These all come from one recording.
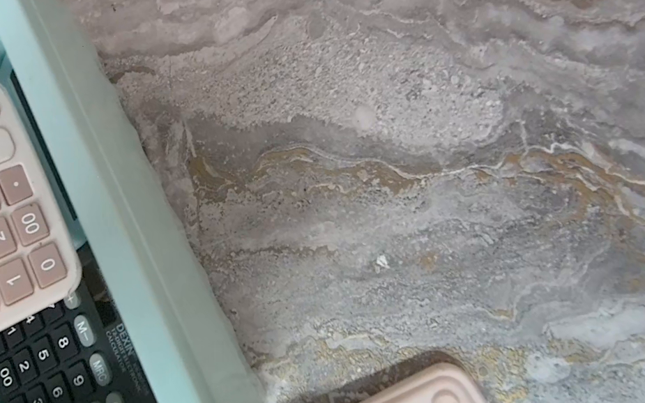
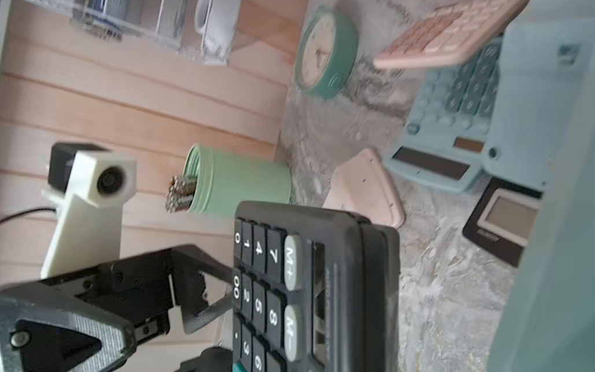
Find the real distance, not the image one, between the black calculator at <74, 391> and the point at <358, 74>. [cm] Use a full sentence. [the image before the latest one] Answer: Measured in 3D, the distance from the black calculator at <74, 391> to the point at <358, 74> is 22.9 cm.
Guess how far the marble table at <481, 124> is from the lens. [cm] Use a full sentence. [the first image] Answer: The camera is separated from the marble table at <481, 124> by 26.9 cm.
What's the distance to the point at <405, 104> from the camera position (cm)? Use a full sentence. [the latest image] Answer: In camera coordinates, the point at <405, 104> has a depth of 46.3 cm.
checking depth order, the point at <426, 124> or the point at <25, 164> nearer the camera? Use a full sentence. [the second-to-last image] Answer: Between the point at <426, 124> and the point at <25, 164>, the one closer to the camera is the point at <25, 164>.
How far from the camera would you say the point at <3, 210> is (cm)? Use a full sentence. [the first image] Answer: Along the camera's viewing axis, the point at <3, 210> is 20.1 cm out.
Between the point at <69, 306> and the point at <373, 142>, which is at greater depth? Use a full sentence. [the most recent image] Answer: Given the point at <69, 306> and the point at <373, 142>, the farther one from the lens is the point at <373, 142>.
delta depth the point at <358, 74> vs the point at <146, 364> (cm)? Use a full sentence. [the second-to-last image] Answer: Relative to the point at <146, 364>, the point at <358, 74> is further back by 14.6 cm.
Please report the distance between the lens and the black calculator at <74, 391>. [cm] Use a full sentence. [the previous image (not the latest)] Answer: The image puts the black calculator at <74, 391> at a depth of 24.2 cm.
